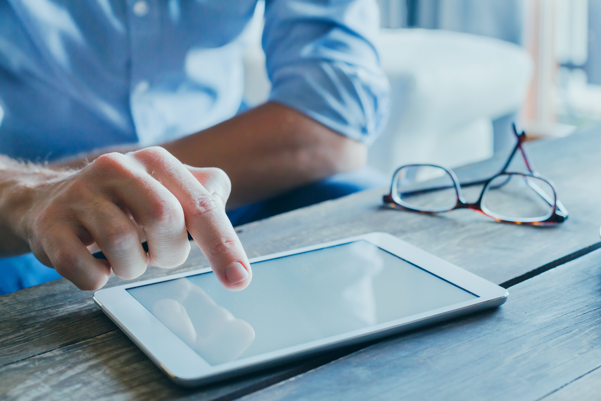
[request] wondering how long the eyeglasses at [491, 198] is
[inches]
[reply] 4.9 inches
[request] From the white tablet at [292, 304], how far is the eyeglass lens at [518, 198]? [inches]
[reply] 9.3 inches
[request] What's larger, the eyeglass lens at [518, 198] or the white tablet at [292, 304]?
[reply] The white tablet
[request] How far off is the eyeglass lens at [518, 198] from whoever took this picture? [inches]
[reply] 22.3 inches
